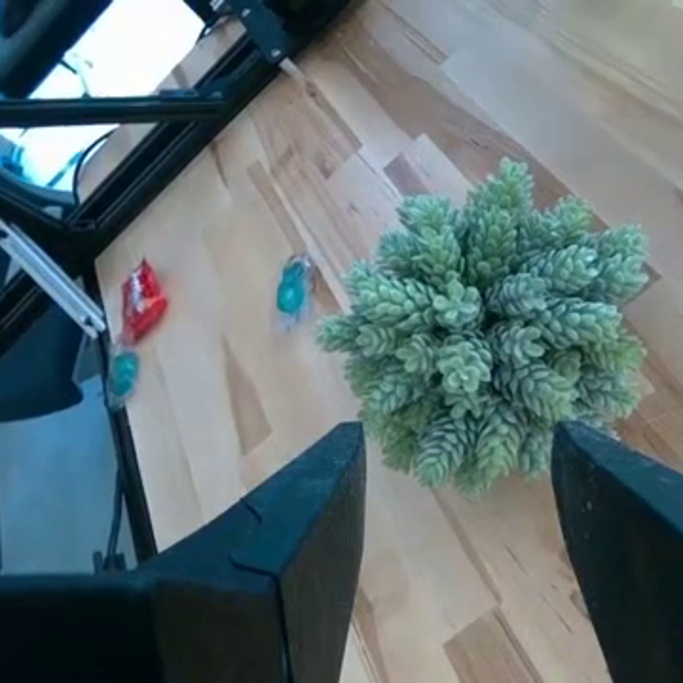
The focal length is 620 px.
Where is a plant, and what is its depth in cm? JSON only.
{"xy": [494, 351], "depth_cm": 25.2}
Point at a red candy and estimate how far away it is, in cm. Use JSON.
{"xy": [143, 295], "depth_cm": 59.8}
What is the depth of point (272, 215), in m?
0.552
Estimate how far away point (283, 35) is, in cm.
61.1
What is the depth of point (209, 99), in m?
0.629
